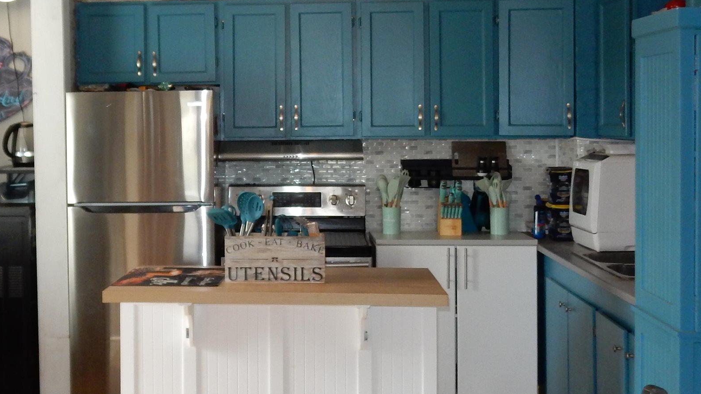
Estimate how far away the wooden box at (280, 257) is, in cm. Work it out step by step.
Opposite edges: (224, 257), (325, 257)
Real span ≈ 38.1 cm
Apparent span = 325 − 224 = 101 px
Focal length ≈ 980 px
Distance = focal length × real span / apparent span = 980 × 38.1 / 101 = 369.7 cm
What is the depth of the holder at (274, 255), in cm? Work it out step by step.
Opposite edges: (224, 258), (325, 258)
Real span ≈ 38.0 cm
Apparent span = 325 − 224 = 101 px
Distance = focal length × real span / apparent span = 980 × 38.0 / 101 = 368.7 cm
